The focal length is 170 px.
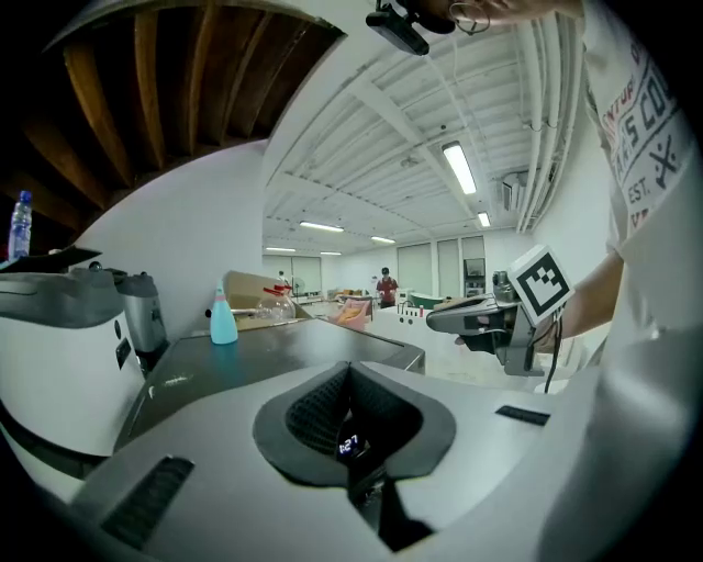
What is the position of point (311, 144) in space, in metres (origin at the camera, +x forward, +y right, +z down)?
(1.615, -0.437, -1.628)

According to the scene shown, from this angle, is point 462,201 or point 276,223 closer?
point 462,201

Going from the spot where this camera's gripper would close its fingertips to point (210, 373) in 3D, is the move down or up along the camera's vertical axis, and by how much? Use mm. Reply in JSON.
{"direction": "down", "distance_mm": 138}

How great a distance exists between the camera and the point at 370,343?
0.453 metres

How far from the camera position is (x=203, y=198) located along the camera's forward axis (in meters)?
1.049

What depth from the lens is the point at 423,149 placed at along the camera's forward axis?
141.9 centimetres

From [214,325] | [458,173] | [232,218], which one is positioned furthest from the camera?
[458,173]

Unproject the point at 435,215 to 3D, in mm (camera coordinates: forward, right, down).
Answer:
(3595, 2105, -1593)

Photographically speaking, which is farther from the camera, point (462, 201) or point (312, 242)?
point (312, 242)

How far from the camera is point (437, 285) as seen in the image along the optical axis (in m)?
4.452

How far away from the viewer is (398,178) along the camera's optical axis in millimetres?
2339

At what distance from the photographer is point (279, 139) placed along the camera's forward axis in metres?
1.232

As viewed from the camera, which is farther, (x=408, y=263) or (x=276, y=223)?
(x=408, y=263)

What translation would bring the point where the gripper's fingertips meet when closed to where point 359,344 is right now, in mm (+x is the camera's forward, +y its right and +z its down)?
(342, 24, 124)

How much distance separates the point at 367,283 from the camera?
16.770 ft

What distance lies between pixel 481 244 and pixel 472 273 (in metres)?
0.913

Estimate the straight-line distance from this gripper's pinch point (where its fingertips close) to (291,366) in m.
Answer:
0.287

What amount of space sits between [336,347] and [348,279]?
491.4 centimetres

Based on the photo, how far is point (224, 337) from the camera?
41.9 cm

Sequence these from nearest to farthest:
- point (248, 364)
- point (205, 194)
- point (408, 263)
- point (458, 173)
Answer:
point (248, 364)
point (205, 194)
point (458, 173)
point (408, 263)

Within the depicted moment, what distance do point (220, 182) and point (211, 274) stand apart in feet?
2.713

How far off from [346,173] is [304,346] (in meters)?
2.578

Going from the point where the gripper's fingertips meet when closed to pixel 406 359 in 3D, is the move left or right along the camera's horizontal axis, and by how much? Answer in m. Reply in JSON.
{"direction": "right", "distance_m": 0.125}

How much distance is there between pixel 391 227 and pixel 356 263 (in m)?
1.561

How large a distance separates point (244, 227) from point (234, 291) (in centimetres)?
65.8

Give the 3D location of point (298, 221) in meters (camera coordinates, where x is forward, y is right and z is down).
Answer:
(4.071, -1.299, -1.566)

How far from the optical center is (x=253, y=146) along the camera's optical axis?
4.161 feet
